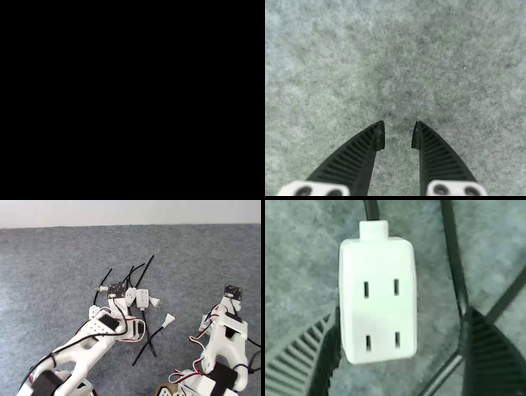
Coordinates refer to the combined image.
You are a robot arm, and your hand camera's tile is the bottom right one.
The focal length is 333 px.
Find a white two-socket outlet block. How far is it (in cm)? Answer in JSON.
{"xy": [377, 301], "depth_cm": 13.3}
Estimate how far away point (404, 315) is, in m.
0.14
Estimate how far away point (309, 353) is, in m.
0.10
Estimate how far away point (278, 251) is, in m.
0.14
